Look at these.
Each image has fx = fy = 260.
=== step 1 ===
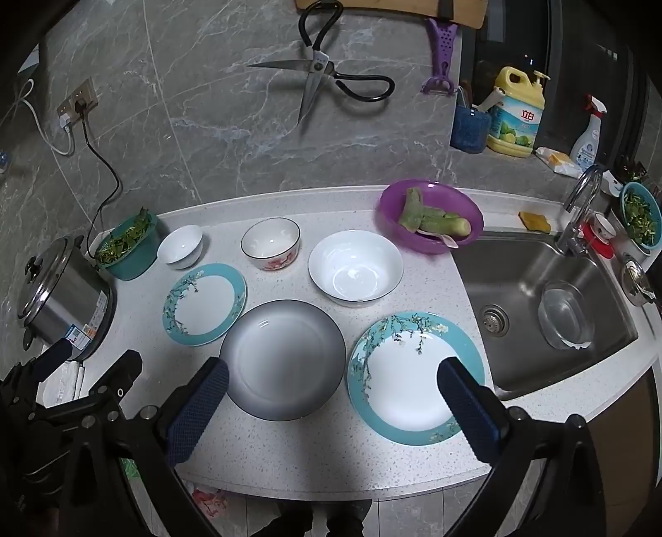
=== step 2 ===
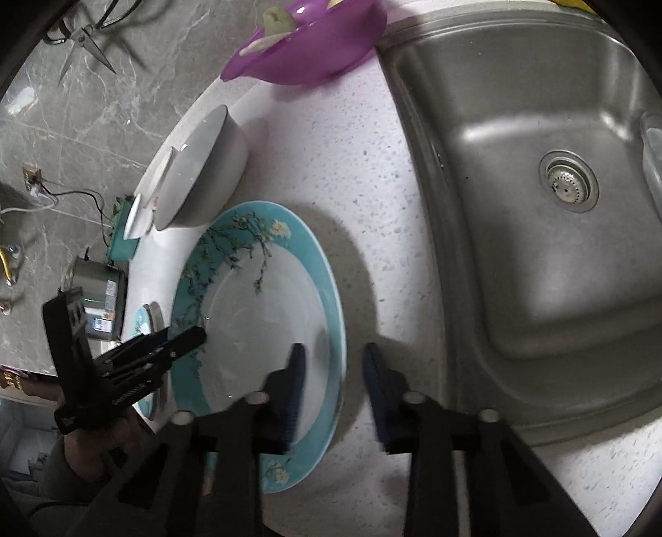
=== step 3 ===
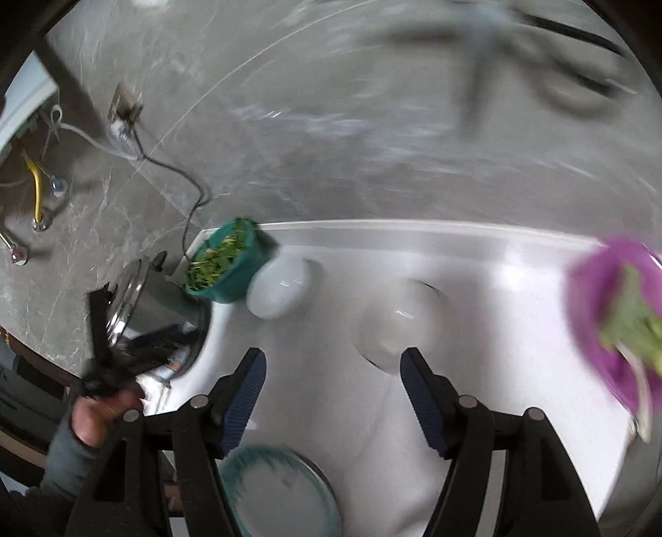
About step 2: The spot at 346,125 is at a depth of 17.1 centimeters.
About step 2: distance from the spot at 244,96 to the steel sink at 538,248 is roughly 52.5 centimeters
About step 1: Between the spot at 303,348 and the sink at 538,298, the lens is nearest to the spot at 303,348.
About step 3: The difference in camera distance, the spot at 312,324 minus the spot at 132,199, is -10.7 centimeters.
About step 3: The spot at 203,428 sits 6.5 centimeters from the camera.
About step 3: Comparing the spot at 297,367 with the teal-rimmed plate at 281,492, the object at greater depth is the spot at 297,367.
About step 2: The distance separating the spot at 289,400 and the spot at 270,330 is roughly 9.3 centimeters.
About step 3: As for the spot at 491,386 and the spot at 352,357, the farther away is the spot at 352,357.
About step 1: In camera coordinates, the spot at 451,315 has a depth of 41.4 centimeters.
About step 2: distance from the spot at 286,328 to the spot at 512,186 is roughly 35.5 centimeters
